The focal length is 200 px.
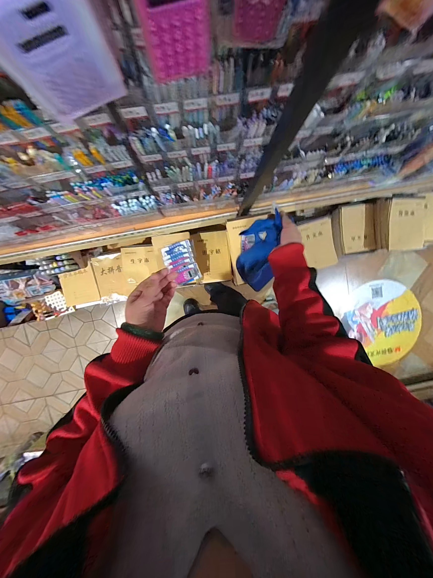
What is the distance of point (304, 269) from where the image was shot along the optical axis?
1.261 ft

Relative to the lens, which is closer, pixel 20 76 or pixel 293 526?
pixel 293 526

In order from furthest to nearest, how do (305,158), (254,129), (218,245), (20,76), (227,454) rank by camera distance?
(218,245) → (305,158) → (254,129) → (20,76) → (227,454)

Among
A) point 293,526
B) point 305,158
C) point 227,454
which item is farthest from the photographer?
point 305,158

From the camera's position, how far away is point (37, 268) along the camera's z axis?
92.6 cm

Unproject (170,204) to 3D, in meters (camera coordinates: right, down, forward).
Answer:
(-0.167, -0.308, 0.725)

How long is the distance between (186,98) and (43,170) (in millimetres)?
407

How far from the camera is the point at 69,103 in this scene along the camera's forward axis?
22.1 cm

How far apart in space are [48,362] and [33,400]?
0.29 m

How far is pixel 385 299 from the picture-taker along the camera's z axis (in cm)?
132.1

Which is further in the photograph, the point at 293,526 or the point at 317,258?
the point at 317,258

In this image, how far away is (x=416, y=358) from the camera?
4.355 feet

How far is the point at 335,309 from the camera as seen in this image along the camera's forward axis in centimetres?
132.9

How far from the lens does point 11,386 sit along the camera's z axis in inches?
51.17

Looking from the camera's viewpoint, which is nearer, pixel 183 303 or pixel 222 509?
pixel 222 509

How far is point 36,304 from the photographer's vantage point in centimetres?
106.2

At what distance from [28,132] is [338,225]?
1.21 meters

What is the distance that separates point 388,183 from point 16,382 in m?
2.33

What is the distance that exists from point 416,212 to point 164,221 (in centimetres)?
119.6

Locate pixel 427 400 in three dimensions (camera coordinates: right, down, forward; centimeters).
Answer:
(125.3, 66.2, 117.6)

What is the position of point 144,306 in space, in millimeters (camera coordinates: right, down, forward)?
(-121, 28, 333)

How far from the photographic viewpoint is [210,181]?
650mm

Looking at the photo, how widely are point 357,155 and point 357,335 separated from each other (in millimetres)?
1129
